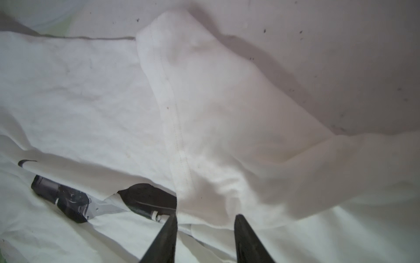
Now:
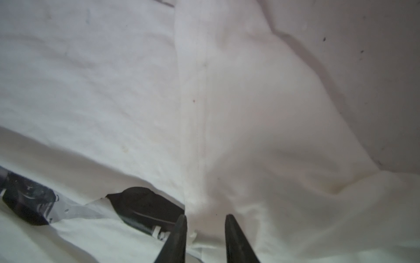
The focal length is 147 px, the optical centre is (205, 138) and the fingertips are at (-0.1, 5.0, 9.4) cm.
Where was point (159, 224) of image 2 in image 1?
[156, 210]
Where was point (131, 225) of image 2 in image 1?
[136, 212]
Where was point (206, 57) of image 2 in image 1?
[165, 73]
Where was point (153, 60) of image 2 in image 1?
[136, 83]
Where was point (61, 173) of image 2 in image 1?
[88, 180]
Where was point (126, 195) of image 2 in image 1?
[132, 190]
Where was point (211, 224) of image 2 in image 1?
[198, 205]
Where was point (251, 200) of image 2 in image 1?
[227, 181]
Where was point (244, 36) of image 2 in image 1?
[190, 49]
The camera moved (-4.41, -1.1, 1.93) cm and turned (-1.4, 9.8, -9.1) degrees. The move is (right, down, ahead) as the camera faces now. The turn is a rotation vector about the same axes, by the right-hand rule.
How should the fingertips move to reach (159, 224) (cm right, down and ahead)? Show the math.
Same point in image 1: (156, 210)
Lens distortion: small
Without the rotation = (156, 210) rotated by (1.4, -9.8, 9.1) degrees = (115, 200)
Shift in x = 115 - 159 = -44 px
Pixels from centre = 115 - 205 = -90 px
Depth = (focal length * move right - pixels from centre * move ahead) / shift = (147 * (-4.41) - (-90) * 1.93) / (-44) = (-648.27 - (-173.7)) / (-44) = -474.57 / (-44) = 10.8 cm
Right of the camera: about -3.4 cm
Down from the camera: about 5.9 cm
Offset = (right, down, depth) - fingertips = (-3.4, 5.9, 10.8) - (-0.1, 5.0, 9.4) = (-3.3, 0.9, 1.4) cm
Is that point where the fingertips would close? maybe
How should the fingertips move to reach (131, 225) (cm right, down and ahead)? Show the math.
Same point in image 1: (136, 212)
Lens distortion: small
Without the rotation = (136, 212) rotated by (1.4, -9.8, 9.1) degrees = (91, 200)
Shift in x = 91 - 131 = -40 px
Pixels from centre = 91 - 205 = -114 px
Depth = (focal length * move right - pixels from centre * move ahead) / shift = (147 * (-4.41) - (-114) * 1.93) / (-40) = (-648.27 - (-220.02)) / (-40) = -428.25 / (-40) = 10.7 cm
Right of the camera: about -5.4 cm
Down from the camera: about 5.8 cm
Offset = (right, down, depth) - fingertips = (-5.4, 5.8, 10.7) - (-0.1, 5.0, 9.4) = (-5.3, 0.8, 1.3) cm
Is that point where the fingertips would close? no
